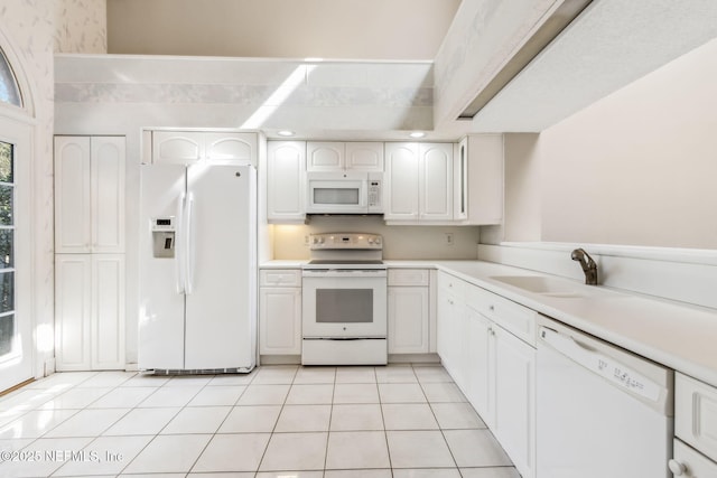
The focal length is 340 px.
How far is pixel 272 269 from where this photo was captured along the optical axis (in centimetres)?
312

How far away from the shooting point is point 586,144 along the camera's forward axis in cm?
346

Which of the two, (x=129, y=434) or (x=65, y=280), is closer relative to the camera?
(x=129, y=434)

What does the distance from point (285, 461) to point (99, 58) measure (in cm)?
352

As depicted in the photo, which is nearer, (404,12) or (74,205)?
(74,205)

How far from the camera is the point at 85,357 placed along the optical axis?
2977 mm

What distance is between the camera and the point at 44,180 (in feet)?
9.34

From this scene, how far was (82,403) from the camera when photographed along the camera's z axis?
7.93 feet

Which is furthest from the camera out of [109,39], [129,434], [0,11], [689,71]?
[109,39]

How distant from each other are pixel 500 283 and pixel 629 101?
281 cm

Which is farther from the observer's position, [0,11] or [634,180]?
[634,180]

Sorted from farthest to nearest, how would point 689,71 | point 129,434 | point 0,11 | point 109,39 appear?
point 109,39 > point 689,71 > point 0,11 > point 129,434

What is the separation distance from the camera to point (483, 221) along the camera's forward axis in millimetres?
3154

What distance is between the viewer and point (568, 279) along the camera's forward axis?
209 cm

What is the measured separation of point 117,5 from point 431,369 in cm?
487

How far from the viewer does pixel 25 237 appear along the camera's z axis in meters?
2.71

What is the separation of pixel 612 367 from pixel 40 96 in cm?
412

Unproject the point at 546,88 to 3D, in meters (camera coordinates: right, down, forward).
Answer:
(1.15, -0.92, 2.11)

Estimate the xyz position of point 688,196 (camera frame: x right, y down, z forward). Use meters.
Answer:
(2.88, -0.37, 3.01)

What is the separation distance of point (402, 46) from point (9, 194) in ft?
12.3

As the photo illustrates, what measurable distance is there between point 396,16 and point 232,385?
12.9 ft

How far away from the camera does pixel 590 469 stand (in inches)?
41.9

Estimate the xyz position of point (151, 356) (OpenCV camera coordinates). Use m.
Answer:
(-1.70, 0.97, 2.84)
